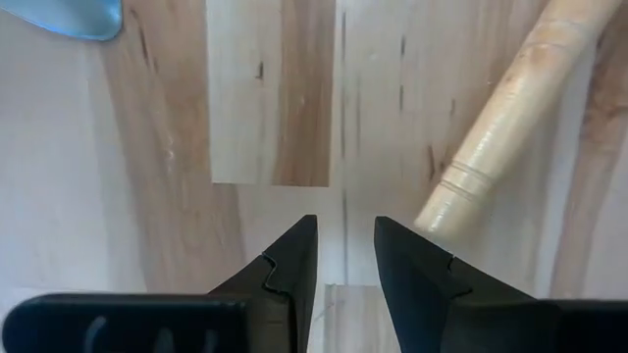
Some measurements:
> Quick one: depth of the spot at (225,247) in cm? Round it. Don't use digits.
thirteen centimetres
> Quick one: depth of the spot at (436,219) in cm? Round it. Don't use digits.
eleven centimetres
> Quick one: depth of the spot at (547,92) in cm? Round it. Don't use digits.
ten centimetres
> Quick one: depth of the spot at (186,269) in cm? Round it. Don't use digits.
thirteen centimetres
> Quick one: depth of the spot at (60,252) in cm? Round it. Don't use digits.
thirteen centimetres
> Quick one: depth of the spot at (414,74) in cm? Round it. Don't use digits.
eleven centimetres
